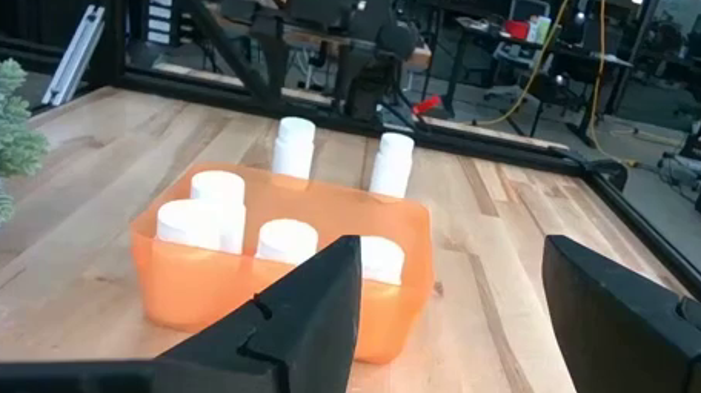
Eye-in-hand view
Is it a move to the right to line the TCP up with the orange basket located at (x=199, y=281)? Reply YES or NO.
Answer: NO
